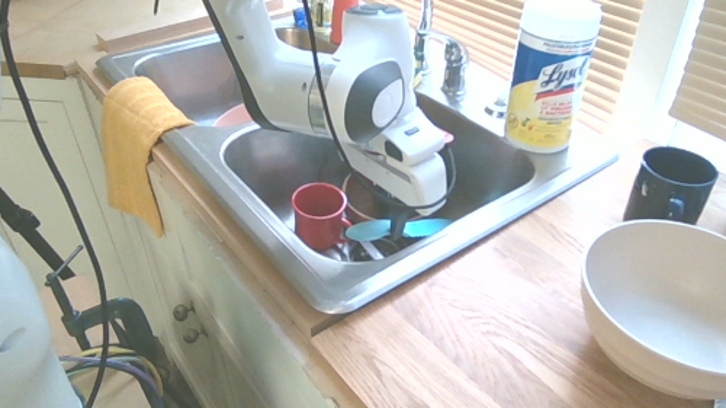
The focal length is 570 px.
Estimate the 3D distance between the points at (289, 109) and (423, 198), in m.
0.209
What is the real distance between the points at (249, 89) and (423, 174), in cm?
23.0
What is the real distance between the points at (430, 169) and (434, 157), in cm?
1.8
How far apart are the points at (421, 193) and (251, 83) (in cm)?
25.0
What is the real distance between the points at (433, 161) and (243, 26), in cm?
27.9
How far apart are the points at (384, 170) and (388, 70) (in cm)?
19.1
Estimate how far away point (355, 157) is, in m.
0.832
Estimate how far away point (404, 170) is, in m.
0.744
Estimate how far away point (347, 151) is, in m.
0.843
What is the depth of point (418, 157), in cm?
69.2
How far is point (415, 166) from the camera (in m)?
0.704
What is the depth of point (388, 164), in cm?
76.9
